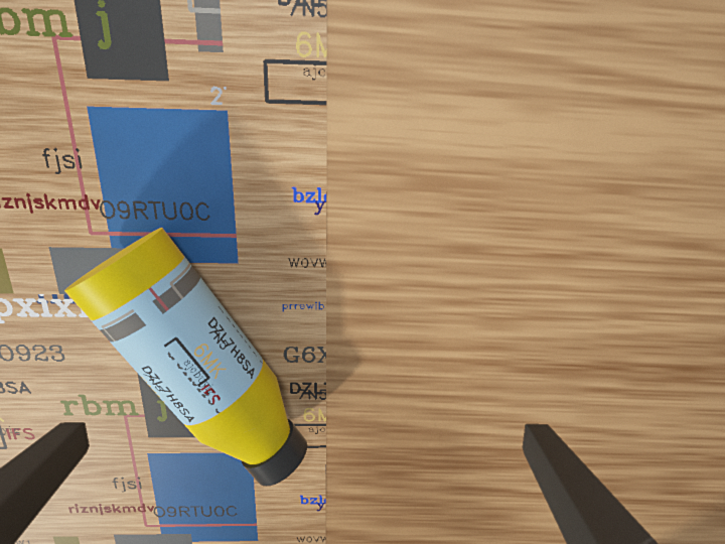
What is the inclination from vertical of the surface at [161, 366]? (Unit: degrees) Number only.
87
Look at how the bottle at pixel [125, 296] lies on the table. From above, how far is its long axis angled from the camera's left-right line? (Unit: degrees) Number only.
60
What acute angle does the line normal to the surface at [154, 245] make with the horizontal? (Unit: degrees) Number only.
18
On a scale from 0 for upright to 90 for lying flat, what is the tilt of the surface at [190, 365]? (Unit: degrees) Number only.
68
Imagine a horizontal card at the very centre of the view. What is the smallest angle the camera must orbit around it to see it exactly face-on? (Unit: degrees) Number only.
22
